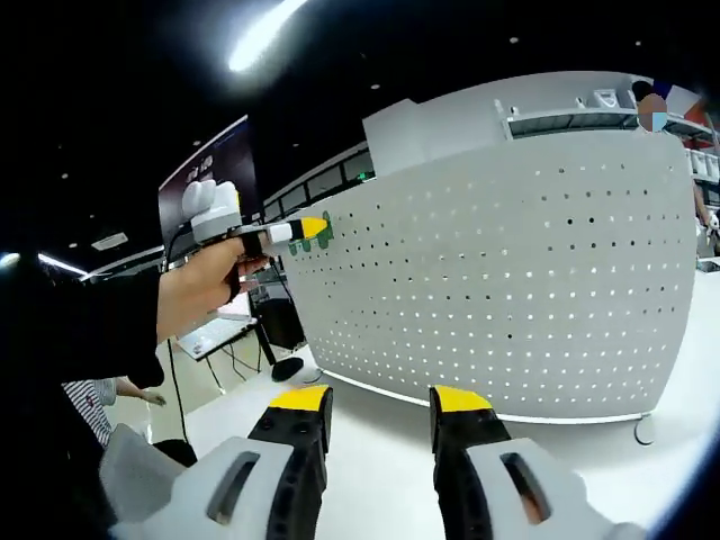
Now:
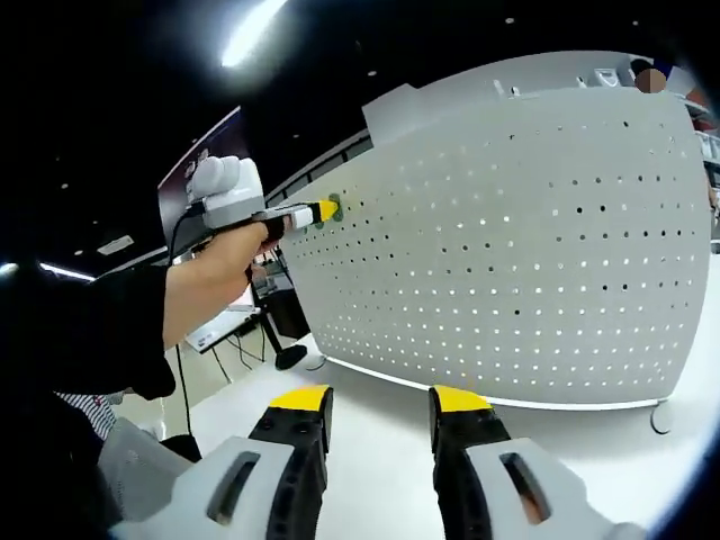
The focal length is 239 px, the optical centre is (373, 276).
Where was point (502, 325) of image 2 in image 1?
[495, 347]
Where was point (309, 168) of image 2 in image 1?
[307, 177]
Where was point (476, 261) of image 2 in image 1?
[473, 289]
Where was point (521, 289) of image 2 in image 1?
[514, 316]
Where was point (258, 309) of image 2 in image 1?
[254, 320]
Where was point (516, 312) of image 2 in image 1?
[509, 336]
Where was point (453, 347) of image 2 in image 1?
[449, 365]
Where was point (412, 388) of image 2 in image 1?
[410, 403]
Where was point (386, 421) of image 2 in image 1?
[383, 434]
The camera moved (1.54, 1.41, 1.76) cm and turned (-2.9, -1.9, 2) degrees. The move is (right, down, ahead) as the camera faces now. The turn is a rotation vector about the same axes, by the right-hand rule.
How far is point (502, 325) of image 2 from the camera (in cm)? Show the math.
In image 1: (495, 347)
Lens distortion: too large to triangulate
Depth ~ 24.1 cm
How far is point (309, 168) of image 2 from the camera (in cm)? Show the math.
In image 1: (307, 177)
Lens distortion: too large to triangulate
Depth ~ 421.0 cm
